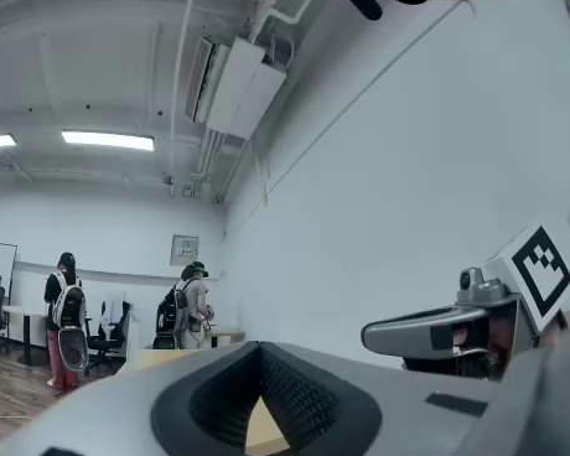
Give the depth of the framed wall notice at (184, 250) relative to the camera. Measure in feet. Reply in plain English.
=> The estimated depth of the framed wall notice at (184, 250) from the camera is 10.0 feet.
Give the depth of pixel (94, 228) relative to the camera. Measure in feet. Reply in plain English.
=> The estimated depth of pixel (94, 228) from the camera is 7.5 feet.
Give the depth of pixel (395, 291) relative to the camera. Measure in feet. Reply in plain English.
=> The estimated depth of pixel (395, 291) from the camera is 2.4 feet.
Give the depth of pixel (403, 252) relative to the camera. Measure in feet. Reply in plain English.
=> The estimated depth of pixel (403, 252) from the camera is 2.4 feet.
